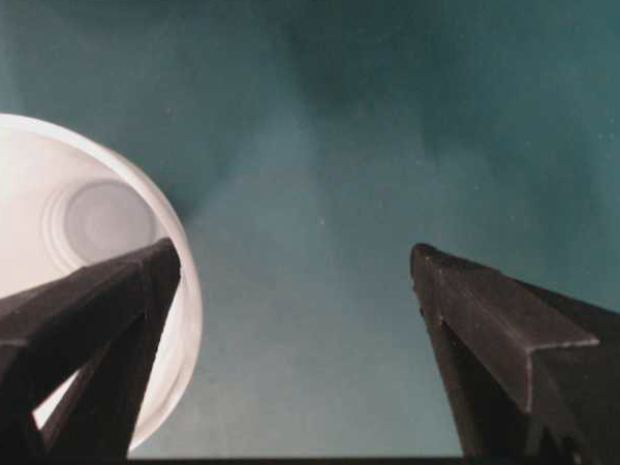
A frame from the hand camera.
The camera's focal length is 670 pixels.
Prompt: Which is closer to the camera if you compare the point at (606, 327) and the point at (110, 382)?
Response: the point at (606, 327)

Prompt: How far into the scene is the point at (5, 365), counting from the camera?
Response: around 8.3 centimeters

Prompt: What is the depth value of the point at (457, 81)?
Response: around 21.3 centimeters

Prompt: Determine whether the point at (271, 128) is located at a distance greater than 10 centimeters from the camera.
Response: yep

